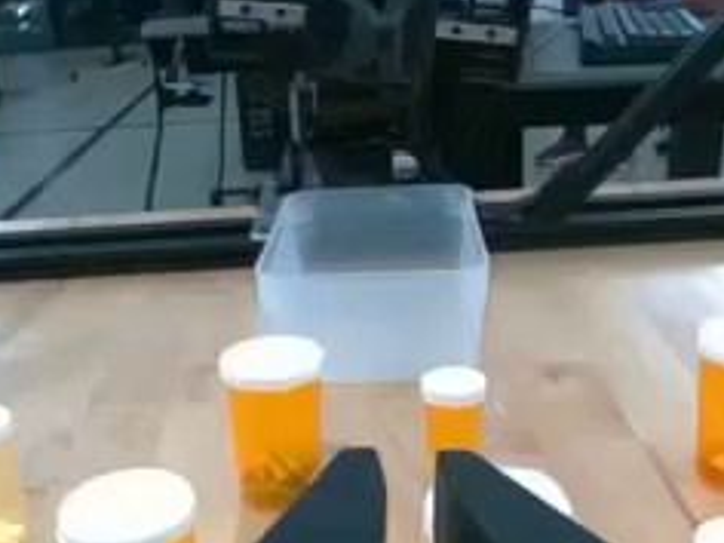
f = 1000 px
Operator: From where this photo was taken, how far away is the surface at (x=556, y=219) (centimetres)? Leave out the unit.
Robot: 75.4
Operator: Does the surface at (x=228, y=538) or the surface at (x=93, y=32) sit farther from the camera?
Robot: surface at (x=93, y=32)
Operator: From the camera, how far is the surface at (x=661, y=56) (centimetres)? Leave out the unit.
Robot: 111.4
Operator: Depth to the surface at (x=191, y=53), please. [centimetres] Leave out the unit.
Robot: 118.0
